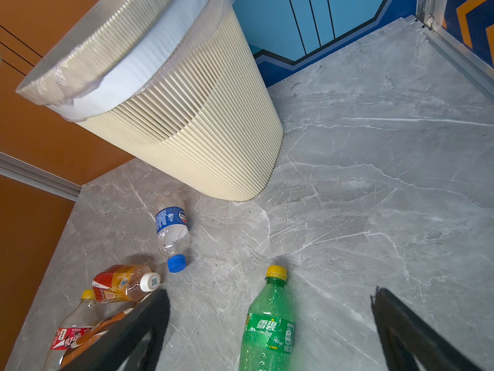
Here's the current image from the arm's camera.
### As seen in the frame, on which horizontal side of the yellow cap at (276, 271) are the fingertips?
left

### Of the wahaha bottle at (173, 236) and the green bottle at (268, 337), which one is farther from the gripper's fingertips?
the wahaha bottle

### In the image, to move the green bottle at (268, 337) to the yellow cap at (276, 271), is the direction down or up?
up

